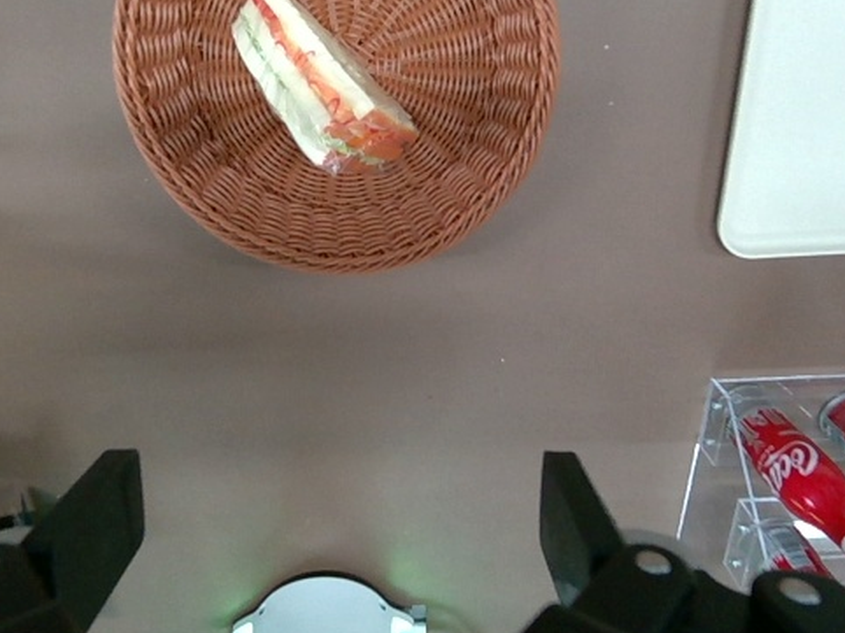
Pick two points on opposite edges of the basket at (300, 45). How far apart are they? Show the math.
Real size ≈ 28.8 cm
Endpoints: (114, 45), (558, 45)
Size in pixels = 558 − 114 = 444 px
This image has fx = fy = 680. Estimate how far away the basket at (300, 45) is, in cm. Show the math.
Distance = focal length × real size / size in pixels = 680 × 28.8 / 444 = 44.1 cm
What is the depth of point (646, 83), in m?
0.515
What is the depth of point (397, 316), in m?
0.580
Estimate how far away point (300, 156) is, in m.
0.506
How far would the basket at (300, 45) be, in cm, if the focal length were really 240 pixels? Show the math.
Distance = focal length × real size / size in pixels = 240 × 28.8 / 444 = 15.6 cm
